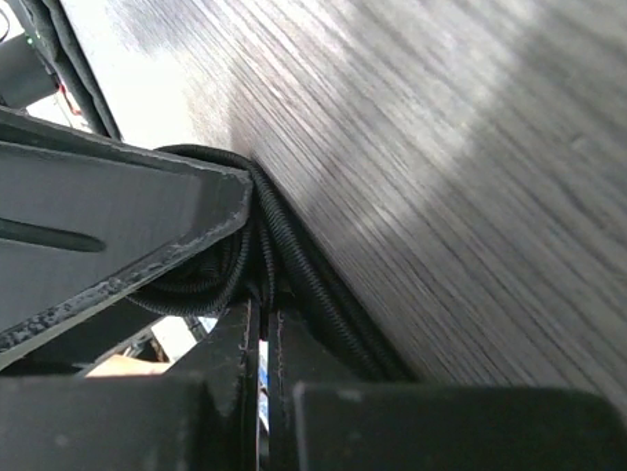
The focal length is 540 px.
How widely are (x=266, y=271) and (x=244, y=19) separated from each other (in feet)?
0.193

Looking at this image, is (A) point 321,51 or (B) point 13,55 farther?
(B) point 13,55

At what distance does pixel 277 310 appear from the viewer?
124 mm

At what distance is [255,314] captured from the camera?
12.4 cm

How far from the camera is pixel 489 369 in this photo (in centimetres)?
8.1

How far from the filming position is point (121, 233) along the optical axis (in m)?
0.117

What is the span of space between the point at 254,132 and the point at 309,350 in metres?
0.048

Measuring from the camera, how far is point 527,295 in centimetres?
6.3

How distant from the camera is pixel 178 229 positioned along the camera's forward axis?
0.120 metres

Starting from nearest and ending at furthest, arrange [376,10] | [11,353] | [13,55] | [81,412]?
[81,412], [376,10], [11,353], [13,55]

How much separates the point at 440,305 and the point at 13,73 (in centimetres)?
53.0

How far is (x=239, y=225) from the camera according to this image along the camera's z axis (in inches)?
4.81

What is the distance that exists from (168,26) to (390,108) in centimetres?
8.6

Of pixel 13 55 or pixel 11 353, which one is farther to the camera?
pixel 13 55

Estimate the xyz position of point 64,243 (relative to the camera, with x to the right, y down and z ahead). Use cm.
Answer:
(-5.4, 0.2, 11.4)

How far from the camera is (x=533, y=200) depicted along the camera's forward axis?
54 mm

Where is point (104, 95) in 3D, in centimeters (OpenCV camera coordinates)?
(-14.0, -9.4, 35.2)

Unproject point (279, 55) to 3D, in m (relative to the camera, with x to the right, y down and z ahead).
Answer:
(-0.006, -0.029, 0.086)

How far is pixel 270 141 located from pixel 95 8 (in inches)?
5.39

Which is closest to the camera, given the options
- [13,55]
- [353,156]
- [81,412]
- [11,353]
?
[81,412]

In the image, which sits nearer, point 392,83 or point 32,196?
point 392,83

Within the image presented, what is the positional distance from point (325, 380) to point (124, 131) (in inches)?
12.61

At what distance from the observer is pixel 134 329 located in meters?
0.158
